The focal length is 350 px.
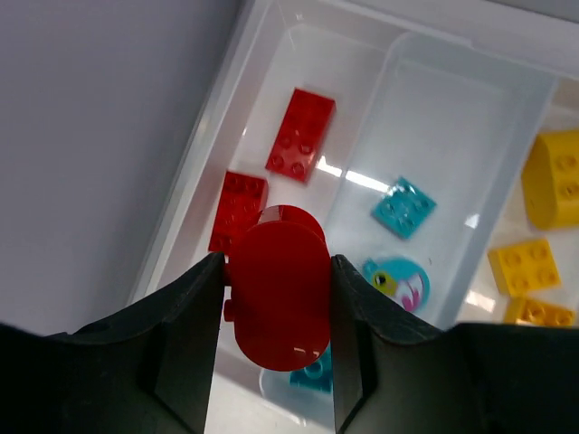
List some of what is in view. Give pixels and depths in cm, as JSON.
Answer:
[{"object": "rounded red lego", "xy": [277, 303], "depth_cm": 13.1}]

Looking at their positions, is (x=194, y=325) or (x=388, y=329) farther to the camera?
(x=194, y=325)

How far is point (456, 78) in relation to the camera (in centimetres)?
25.0

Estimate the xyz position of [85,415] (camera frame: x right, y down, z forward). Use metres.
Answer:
(-0.031, 0.030, 0.054)

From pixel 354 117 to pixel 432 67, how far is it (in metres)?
0.07

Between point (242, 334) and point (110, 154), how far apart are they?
0.589 feet

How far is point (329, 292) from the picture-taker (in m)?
0.13

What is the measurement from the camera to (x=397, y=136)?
256mm

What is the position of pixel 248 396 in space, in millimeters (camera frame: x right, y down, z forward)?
(-30, 138, 280)

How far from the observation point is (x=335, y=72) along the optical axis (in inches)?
10.47

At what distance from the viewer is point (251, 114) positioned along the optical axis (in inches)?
10.92

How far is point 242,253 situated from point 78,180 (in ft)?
0.53

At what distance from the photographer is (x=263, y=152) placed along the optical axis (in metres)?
0.28

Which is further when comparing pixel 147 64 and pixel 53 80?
pixel 147 64

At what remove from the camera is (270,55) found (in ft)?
0.90

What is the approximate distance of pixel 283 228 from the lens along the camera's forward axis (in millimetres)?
128

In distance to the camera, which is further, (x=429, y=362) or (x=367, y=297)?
(x=367, y=297)

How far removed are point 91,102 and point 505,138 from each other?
0.27 m
